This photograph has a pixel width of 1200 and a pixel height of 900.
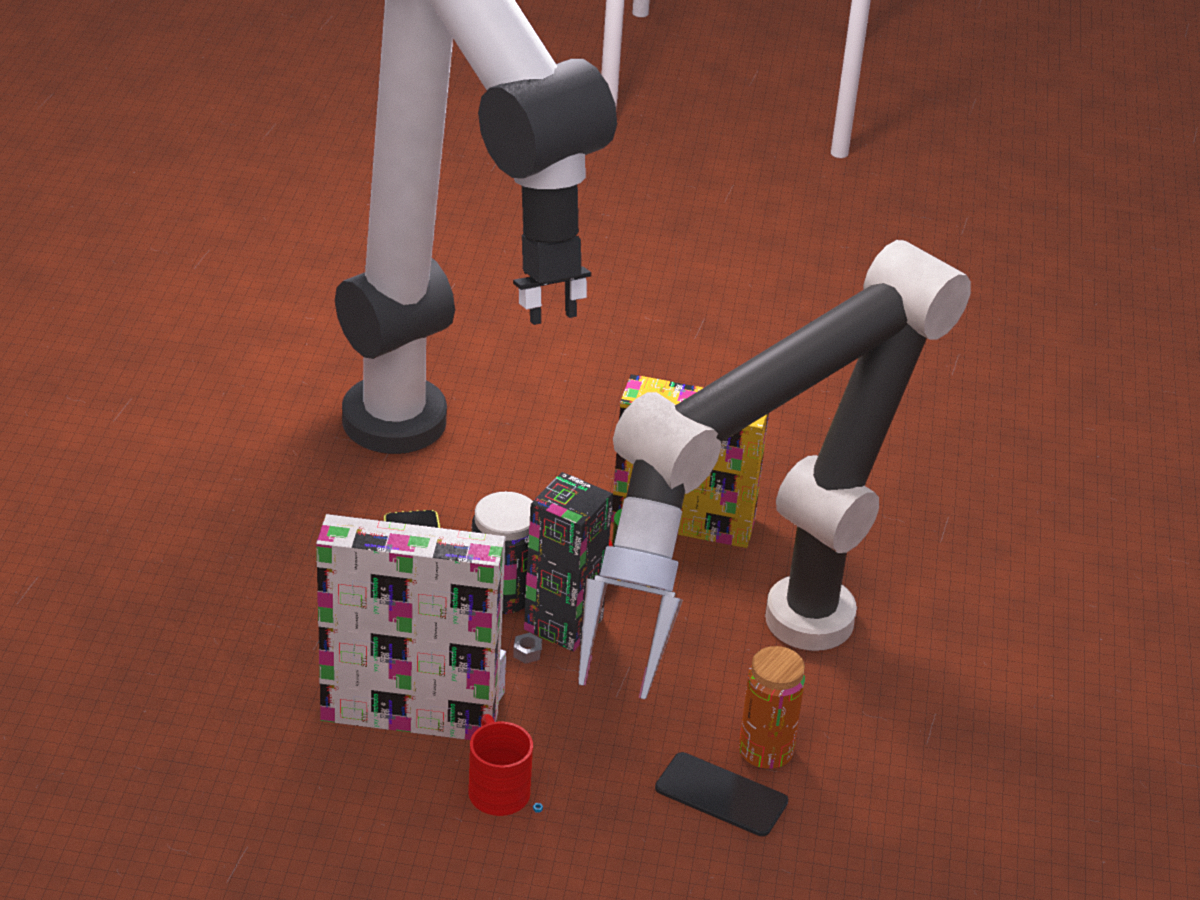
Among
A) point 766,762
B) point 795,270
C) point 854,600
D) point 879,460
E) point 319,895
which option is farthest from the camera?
point 795,270

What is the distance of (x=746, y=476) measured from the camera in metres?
2.92

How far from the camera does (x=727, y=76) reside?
3.94 m

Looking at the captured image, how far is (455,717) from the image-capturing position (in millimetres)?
2684

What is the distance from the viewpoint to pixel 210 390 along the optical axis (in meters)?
3.19

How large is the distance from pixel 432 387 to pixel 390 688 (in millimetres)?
612

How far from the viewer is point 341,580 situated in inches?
101.27

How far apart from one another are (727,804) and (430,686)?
362mm

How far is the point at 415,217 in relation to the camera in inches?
113.67

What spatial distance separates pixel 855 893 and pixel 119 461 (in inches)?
44.86

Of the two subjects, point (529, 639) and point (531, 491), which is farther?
point (531, 491)

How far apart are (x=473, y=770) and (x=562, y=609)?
27.8 cm

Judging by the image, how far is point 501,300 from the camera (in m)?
3.39

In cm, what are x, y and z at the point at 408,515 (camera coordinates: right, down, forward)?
(-24.5, 8.4, 299.6)

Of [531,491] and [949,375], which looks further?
[949,375]

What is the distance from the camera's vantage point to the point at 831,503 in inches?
107.36

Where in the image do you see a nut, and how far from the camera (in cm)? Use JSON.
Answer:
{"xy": [527, 653], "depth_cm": 279.9}

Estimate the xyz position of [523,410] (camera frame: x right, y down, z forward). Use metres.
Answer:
(-0.105, -0.054, 3.193)
